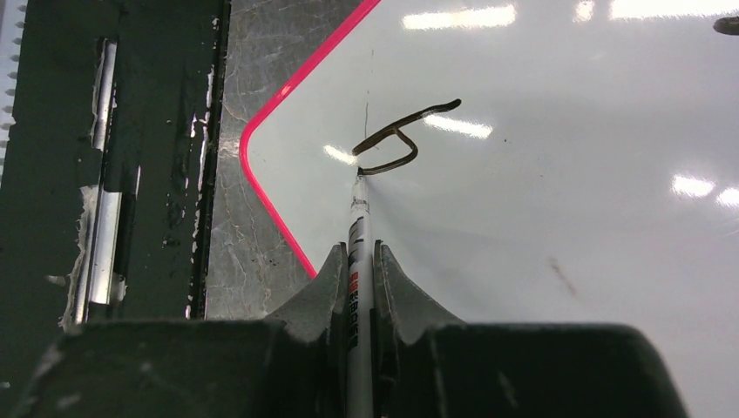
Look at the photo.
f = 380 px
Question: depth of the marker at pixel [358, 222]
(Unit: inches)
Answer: The camera is separated from the marker at pixel [358, 222] by 6.0 inches.

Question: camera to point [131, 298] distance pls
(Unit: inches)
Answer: In camera coordinates, point [131, 298] has a depth of 9.2 inches.

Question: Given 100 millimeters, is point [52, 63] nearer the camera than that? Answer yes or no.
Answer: No.

